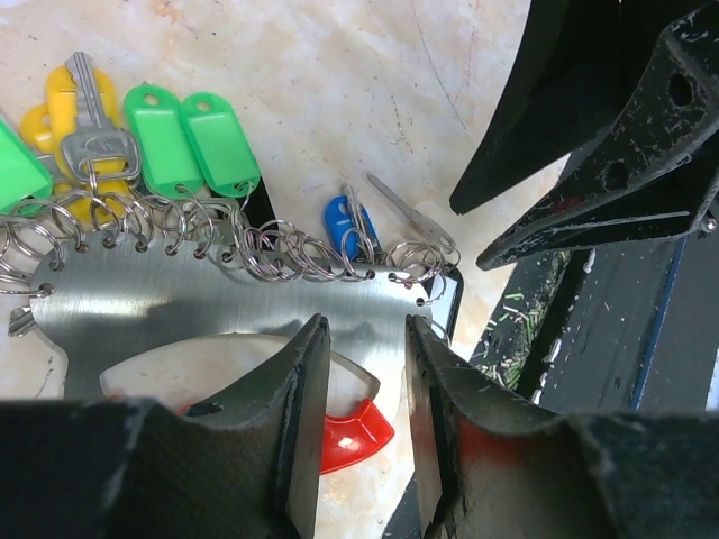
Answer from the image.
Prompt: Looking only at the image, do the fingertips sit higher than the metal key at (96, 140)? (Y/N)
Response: N

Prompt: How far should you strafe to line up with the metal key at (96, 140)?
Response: 9.9 cm left

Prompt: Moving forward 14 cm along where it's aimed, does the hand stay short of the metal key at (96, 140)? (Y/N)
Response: N

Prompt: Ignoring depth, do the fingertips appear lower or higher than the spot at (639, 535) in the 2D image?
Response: higher

